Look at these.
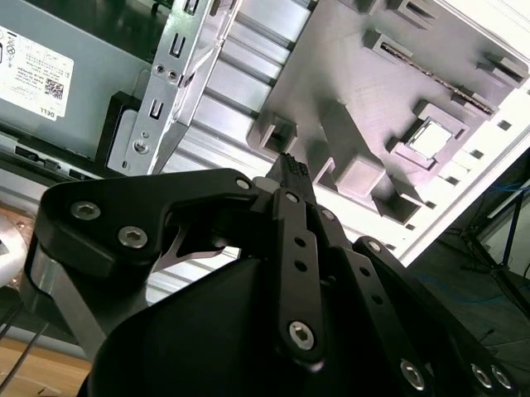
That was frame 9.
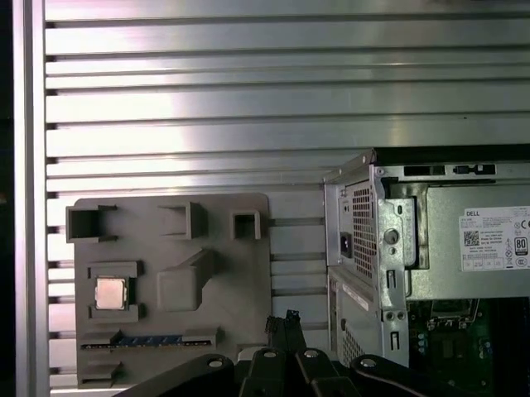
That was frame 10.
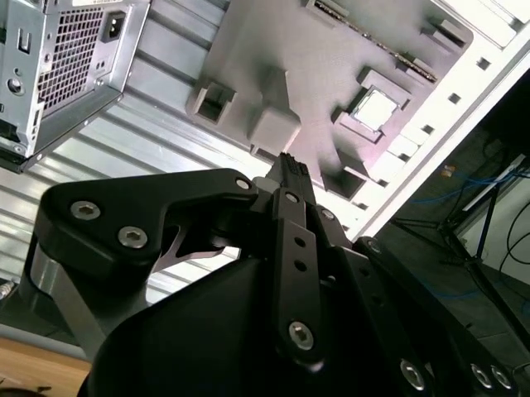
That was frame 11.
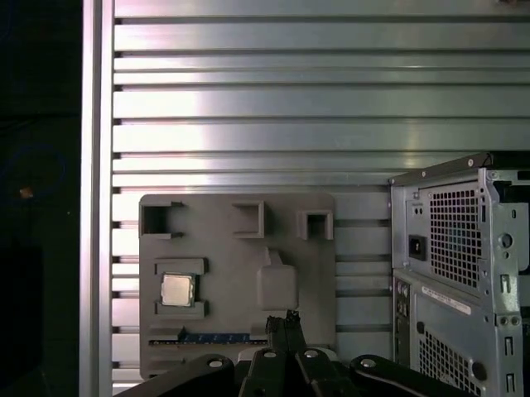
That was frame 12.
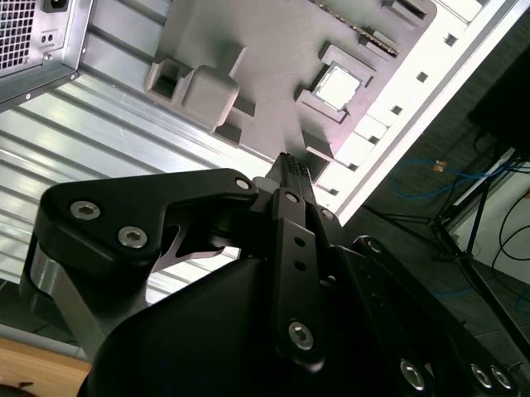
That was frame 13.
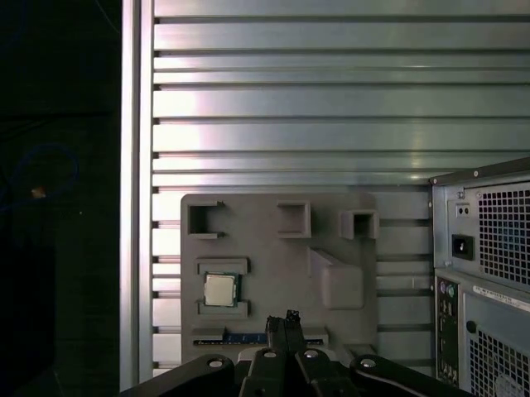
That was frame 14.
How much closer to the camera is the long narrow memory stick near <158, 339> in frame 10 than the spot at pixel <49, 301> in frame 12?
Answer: 0.852 metres
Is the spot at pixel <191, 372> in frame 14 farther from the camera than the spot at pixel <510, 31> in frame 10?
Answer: no
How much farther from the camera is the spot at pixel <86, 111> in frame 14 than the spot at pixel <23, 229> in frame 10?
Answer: 0.864 metres
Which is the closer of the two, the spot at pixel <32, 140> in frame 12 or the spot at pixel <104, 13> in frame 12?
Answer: the spot at pixel <104, 13> in frame 12
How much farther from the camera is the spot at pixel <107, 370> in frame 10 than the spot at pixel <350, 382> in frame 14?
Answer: 0.253 metres
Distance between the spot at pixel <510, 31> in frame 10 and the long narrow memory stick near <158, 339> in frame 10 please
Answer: 0.541 metres
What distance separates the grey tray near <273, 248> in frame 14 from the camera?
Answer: 0.366 metres
